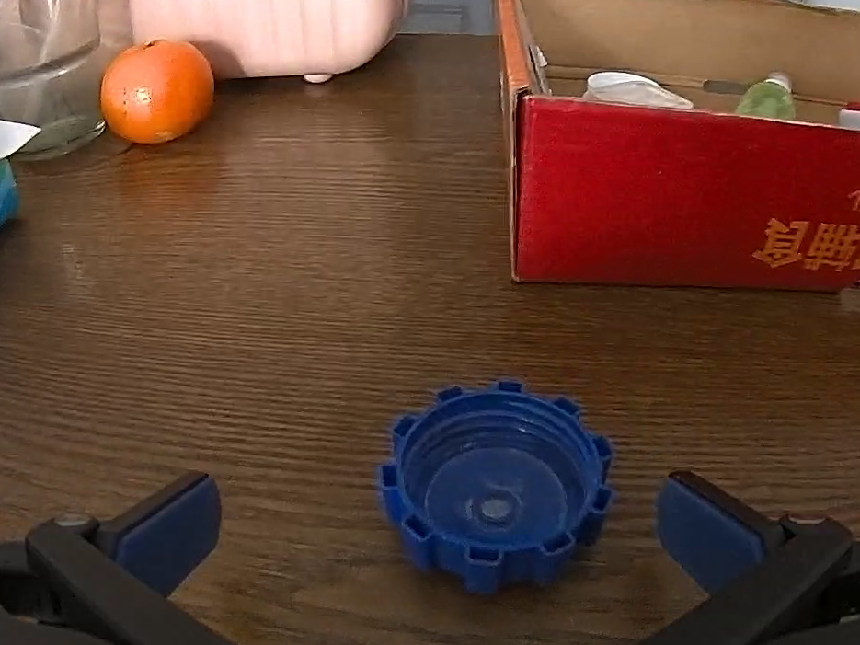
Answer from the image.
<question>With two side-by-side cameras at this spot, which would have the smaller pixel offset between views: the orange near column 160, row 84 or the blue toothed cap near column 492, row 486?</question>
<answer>The orange</answer>
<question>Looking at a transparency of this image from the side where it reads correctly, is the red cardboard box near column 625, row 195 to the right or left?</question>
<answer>Right</answer>
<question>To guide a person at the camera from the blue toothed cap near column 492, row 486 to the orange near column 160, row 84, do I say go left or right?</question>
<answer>Left</answer>
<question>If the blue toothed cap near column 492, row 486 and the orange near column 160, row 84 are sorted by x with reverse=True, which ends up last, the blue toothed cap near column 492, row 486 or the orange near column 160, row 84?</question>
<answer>The orange</answer>
